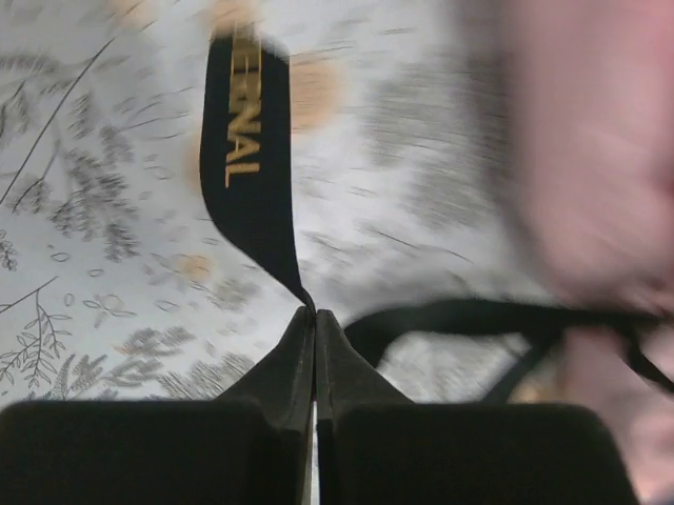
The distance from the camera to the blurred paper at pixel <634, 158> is 16 centimeters.
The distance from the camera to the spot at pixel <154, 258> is 20 centimeters.
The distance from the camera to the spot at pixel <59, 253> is 19 centimeters.
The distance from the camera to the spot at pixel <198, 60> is 17 centimeters.
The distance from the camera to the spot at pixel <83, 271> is 19 centimeters.
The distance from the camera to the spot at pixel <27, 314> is 19 centimeters.
